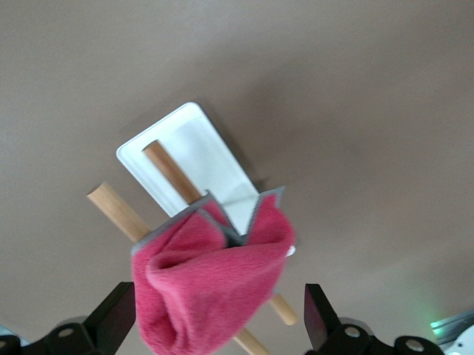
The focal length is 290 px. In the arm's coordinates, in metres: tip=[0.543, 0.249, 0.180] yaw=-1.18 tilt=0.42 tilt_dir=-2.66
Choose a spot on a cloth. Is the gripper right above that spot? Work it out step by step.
Cloth: pixel (210, 285)
Going straight down, the gripper lands at: (221, 222)
Error right in the picture ≈ -0.008 m
Error up in the picture ≈ -0.023 m
Picture right, in the arm's axes = (cos(yaw), sin(yaw)) = (cos(-1.18), sin(-1.18)) = (0.381, -0.925)
Picture up, in the arm's axes = (-sin(yaw), cos(yaw)) = (0.925, 0.381)
Move = error right × picture right + error up × picture up = -0.008 × (0.381, -0.925) + (-0.023) × (0.925, 0.381) = (-0.024, -0.001) m
Target = tip + move = (0.543, 0.249) + (-0.024, -0.001) = (0.519, 0.248) m
Distance to move = √((-0.024)² + (-0.001)²) = 0.024 m
Lined up (within 0.02 m)? 0.024 ≥ 0.02, so no
